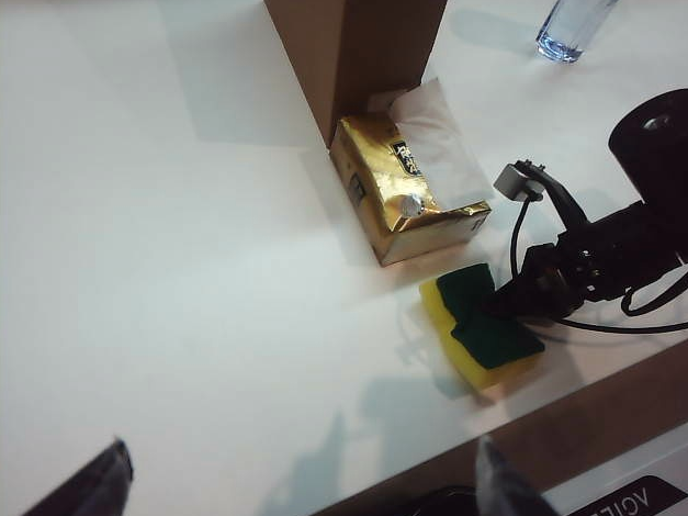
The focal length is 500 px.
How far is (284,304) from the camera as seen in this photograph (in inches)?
17.11

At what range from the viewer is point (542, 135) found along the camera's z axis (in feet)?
1.886

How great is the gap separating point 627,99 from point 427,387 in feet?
1.537

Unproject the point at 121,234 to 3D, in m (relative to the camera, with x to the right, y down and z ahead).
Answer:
(-0.196, -0.021, 0.444)

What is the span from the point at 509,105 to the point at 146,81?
0.408 metres

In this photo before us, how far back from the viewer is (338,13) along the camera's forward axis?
39.1cm

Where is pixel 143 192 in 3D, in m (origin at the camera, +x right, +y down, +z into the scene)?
(-0.186, -0.061, 0.467)

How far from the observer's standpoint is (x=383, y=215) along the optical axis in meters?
0.434

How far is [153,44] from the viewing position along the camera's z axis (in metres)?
0.554

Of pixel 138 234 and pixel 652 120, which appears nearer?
pixel 652 120

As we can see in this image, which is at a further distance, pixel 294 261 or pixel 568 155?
pixel 568 155

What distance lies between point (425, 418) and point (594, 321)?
0.196 metres

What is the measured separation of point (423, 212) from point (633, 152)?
16.1 cm

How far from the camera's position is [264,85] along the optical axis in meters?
0.551

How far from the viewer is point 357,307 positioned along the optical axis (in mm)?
442

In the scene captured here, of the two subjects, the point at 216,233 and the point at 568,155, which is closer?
the point at 216,233

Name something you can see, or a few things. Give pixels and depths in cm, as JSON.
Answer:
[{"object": "gold tissue pack", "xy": [406, 192], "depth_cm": 43.2}, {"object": "cardboard box", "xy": [347, 52], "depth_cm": 41.6}]

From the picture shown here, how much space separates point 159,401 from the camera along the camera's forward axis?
384mm
